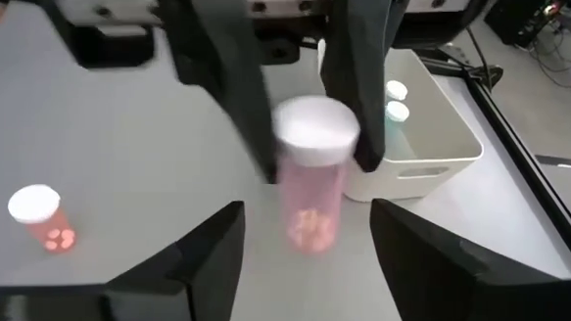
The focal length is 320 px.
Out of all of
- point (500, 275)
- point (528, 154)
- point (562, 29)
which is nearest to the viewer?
point (500, 275)

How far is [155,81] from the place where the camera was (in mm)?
386

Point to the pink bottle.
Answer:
(313,174)

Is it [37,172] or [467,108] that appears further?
[467,108]

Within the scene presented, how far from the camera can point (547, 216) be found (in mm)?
396

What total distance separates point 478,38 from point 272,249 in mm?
3156

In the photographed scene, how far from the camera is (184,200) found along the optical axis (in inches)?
11.71

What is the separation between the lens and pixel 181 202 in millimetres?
296

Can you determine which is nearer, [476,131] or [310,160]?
[310,160]

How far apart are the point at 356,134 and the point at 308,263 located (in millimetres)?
224

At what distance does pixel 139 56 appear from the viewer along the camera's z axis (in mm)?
142

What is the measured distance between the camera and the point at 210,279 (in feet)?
0.224

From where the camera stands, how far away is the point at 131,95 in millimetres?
364

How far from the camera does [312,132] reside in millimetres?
85

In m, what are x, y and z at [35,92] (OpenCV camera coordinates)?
(-0.269, -0.073, 0.336)

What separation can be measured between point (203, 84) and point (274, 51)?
0.136ft

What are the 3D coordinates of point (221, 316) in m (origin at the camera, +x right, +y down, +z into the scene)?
(-0.016, 0.039, 0.078)

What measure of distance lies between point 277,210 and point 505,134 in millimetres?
380
